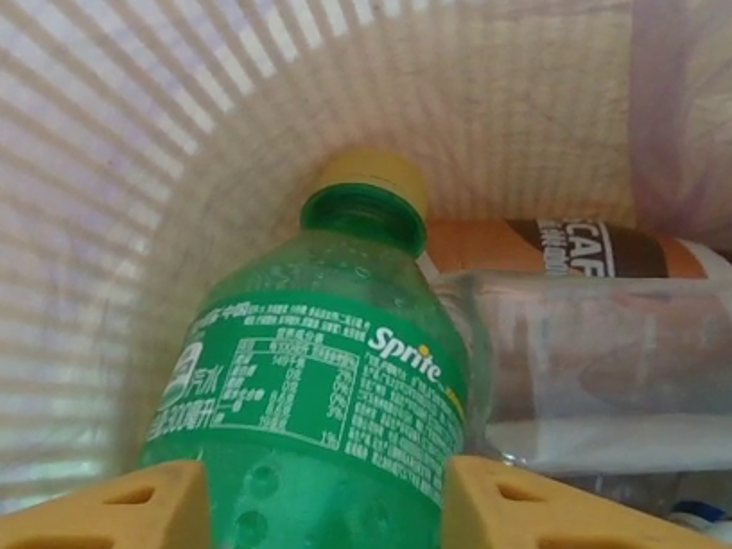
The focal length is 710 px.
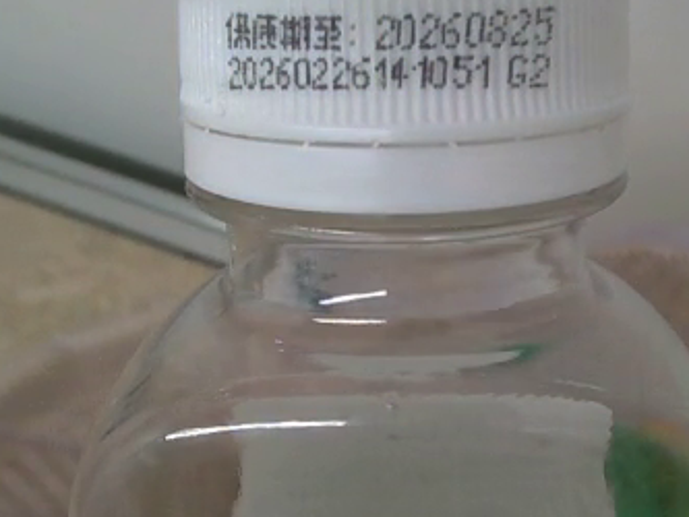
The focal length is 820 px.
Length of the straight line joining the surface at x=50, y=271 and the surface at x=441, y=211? They're about 53.9 cm apart.
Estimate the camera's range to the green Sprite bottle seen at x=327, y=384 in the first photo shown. Roughly 11.9 cm from the viewpoint.
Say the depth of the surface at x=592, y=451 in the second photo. Roughly 6.5 cm from the viewpoint.
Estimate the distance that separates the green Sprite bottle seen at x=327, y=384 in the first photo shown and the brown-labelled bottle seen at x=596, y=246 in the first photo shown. About 13.1 cm.
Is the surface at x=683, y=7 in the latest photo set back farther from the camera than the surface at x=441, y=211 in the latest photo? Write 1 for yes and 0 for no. 1
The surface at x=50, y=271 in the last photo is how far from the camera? 56.3 cm or so.
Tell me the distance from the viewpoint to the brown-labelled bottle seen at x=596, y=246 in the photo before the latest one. The camera is 22.2 cm from the brown-labelled bottle seen at x=596, y=246 in the photo before the latest one.
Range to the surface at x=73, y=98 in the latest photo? About 66.6 cm.
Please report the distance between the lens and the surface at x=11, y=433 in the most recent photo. Maybe 18.7 cm.
